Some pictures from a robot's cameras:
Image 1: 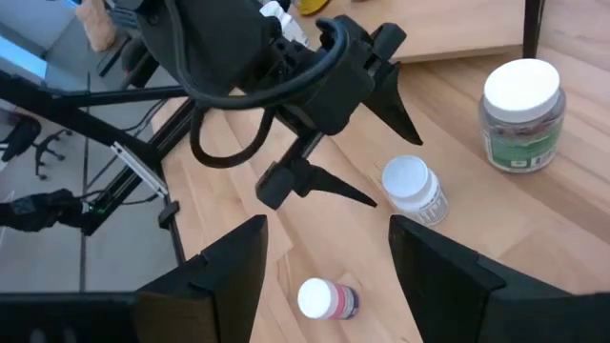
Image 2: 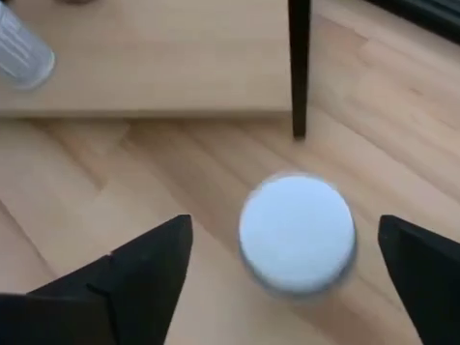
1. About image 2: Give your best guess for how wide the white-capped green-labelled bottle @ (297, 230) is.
2 inches
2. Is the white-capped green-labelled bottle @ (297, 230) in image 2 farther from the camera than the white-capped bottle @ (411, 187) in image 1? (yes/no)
No
